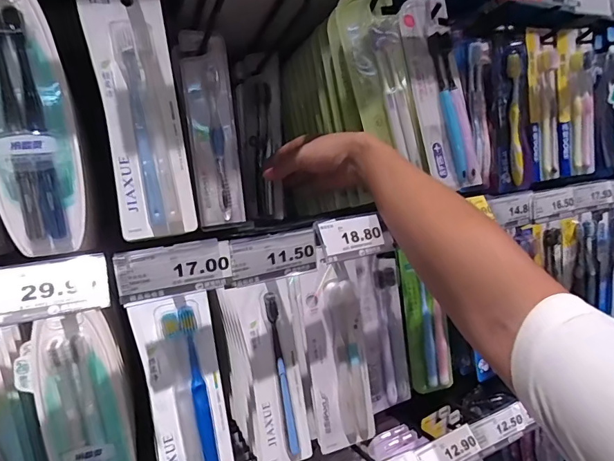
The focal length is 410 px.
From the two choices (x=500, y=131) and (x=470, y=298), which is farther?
(x=500, y=131)

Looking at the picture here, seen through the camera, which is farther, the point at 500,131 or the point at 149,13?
the point at 500,131

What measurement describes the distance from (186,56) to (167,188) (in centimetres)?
20.6

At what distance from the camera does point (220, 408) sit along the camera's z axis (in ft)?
1.34

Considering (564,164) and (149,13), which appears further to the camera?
(564,164)

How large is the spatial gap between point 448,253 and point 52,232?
0.34 m

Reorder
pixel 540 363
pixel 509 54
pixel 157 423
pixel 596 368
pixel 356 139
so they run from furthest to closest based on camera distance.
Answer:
pixel 509 54, pixel 356 139, pixel 157 423, pixel 540 363, pixel 596 368

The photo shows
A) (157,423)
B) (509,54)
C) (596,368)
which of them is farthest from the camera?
(509,54)

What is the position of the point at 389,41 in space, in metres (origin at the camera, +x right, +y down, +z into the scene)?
(0.095, -0.215, 0.471)

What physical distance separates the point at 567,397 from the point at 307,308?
11.03 inches

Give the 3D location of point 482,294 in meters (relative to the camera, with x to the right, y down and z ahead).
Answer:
(0.127, 0.046, 0.287)

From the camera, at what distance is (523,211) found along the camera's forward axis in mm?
520

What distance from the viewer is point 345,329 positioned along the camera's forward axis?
1.541ft

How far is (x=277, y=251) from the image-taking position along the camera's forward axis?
0.38 metres

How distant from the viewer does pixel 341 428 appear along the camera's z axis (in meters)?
0.47

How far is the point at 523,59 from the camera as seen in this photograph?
0.58 metres

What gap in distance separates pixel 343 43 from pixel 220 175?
0.715 feet

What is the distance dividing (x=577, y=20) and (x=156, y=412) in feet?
2.66

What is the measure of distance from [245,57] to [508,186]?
43.6cm

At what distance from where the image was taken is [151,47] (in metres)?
0.40

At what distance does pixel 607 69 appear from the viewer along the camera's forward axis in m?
0.67

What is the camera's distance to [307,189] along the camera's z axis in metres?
0.59

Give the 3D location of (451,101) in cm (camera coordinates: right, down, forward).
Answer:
(17.7, -15.6, 49.7)
